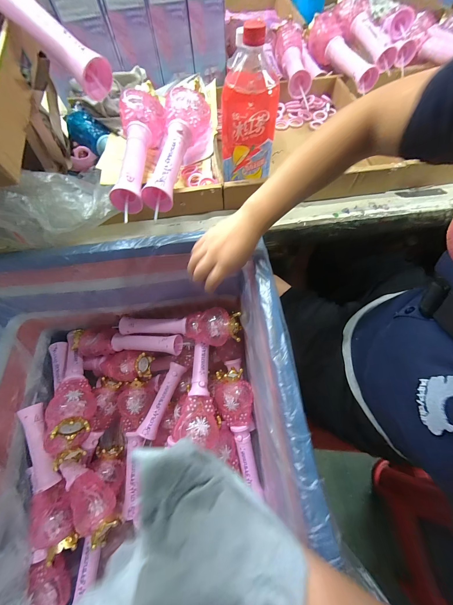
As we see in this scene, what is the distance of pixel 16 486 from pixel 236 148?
814 millimetres

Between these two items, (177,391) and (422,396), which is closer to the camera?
(422,396)

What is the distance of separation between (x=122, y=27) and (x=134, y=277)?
22.43 inches

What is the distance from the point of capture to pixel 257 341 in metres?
0.395

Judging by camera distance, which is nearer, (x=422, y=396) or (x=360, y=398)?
(x=422, y=396)

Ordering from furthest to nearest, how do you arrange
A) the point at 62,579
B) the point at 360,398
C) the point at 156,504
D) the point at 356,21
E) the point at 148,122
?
the point at 356,21 > the point at 62,579 > the point at 148,122 > the point at 360,398 > the point at 156,504

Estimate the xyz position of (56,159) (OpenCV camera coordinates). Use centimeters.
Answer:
(-31.9, -26.7, 42.5)

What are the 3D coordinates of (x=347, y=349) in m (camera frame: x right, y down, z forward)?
(0.223, 0.086, 0.419)

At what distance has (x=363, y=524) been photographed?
730mm

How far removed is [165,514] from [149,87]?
70.7 centimetres

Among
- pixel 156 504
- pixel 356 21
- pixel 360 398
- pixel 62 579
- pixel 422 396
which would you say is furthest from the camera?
pixel 356 21

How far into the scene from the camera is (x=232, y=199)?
0.430 meters

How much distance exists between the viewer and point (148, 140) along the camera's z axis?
431 mm

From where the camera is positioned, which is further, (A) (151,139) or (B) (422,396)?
(A) (151,139)

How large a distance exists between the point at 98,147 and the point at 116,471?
2.436 ft

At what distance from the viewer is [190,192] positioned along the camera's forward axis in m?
0.404

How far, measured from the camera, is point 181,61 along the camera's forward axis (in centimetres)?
59.4

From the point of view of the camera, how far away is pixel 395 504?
2.492 ft

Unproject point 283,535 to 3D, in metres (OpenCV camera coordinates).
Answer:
(0.053, 0.216, 0.210)

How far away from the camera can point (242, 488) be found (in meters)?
0.244

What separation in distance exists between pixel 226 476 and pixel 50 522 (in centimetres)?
51.1

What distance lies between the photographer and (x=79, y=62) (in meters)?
0.298

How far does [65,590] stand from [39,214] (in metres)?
0.755
